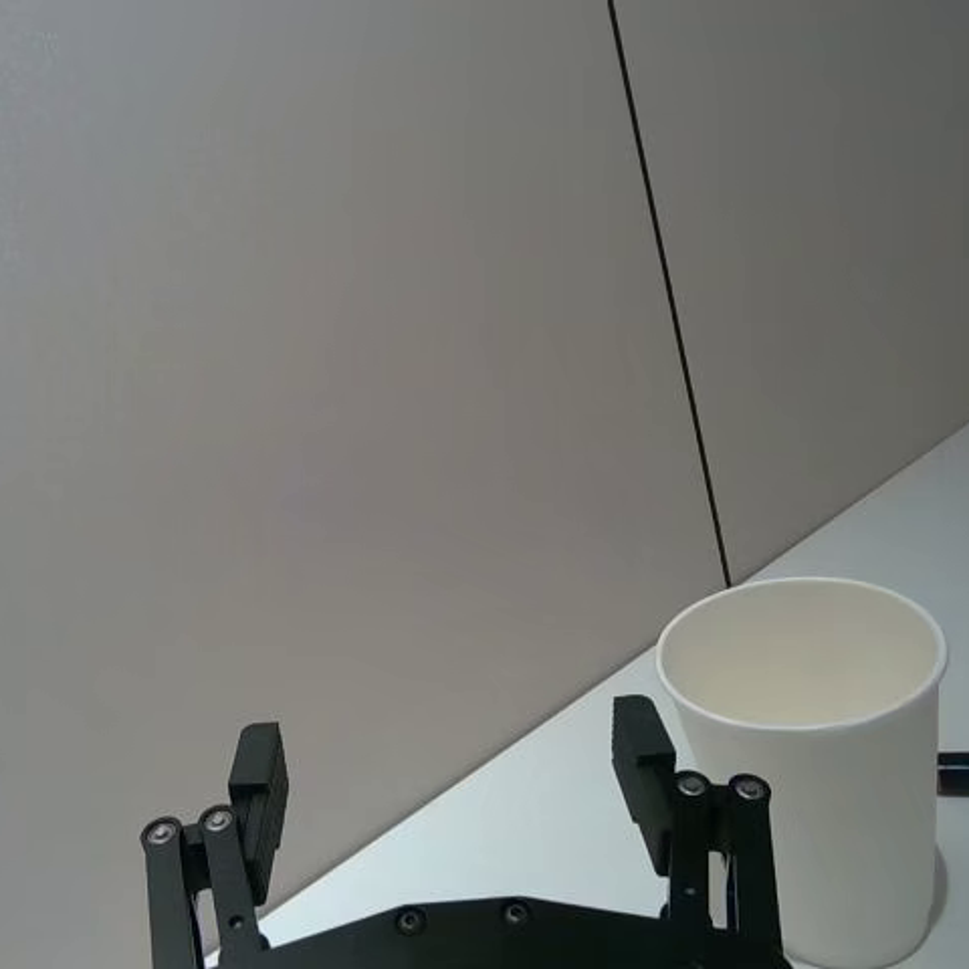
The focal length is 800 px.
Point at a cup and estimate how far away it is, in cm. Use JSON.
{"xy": [802, 681], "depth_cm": 29.2}
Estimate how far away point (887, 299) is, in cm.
57.0
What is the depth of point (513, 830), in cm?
37.5
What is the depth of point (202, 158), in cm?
32.2
